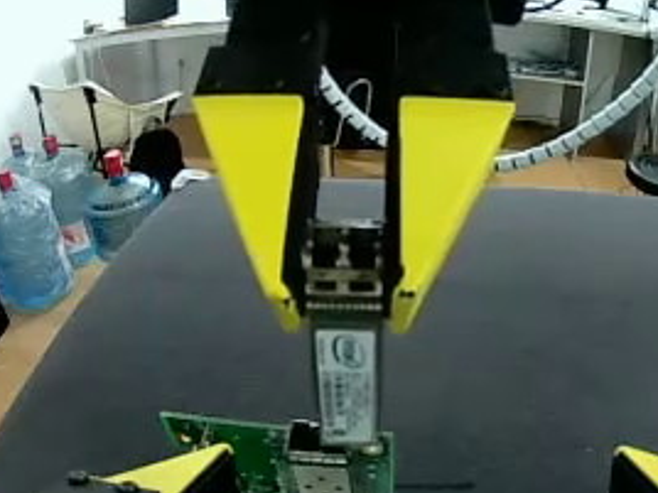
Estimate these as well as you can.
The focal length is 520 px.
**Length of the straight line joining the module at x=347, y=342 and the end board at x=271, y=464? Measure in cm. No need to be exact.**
Around 7 cm, point to point.

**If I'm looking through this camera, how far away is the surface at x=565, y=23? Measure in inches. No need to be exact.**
The depth is 79 in.

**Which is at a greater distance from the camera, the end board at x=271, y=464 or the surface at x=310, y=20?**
The end board at x=271, y=464 is farther.

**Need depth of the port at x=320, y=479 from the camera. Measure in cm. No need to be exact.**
Roughly 13 cm from the viewpoint.

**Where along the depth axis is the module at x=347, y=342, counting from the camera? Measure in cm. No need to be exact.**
The camera is 9 cm from the module at x=347, y=342.

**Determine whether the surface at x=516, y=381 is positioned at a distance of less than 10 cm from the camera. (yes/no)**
No.

